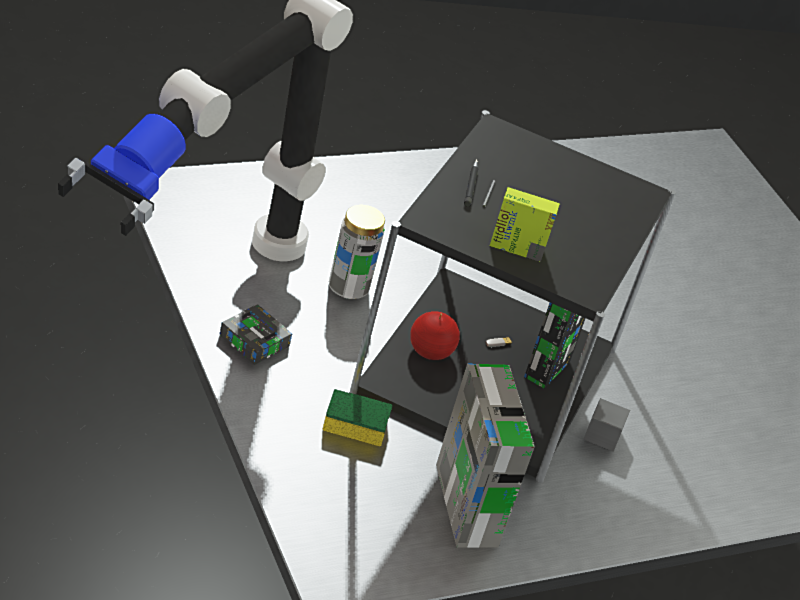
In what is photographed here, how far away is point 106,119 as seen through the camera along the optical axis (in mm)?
4270

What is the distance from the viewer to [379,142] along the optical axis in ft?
14.54

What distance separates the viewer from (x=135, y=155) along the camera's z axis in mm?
2359

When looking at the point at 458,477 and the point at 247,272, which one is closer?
the point at 458,477

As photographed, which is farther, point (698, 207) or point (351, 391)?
point (698, 207)

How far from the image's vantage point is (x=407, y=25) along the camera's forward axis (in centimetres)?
489.9

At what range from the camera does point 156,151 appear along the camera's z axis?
236.9cm

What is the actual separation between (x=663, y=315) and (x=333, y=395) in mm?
662

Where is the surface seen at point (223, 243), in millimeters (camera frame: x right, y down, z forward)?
(-288, -92, 2809)

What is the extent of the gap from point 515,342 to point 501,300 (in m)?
0.10

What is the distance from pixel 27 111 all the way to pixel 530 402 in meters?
2.04

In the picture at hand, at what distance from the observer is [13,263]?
379.9 cm

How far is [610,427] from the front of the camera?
259.5 centimetres

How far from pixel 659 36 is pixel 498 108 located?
0.75 meters

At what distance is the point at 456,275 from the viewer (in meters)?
2.84

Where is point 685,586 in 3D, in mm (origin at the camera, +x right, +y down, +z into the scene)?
(576, 578, 3473)

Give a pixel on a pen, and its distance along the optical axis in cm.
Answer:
(471, 185), 248.1 cm

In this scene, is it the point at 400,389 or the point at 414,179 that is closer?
the point at 400,389
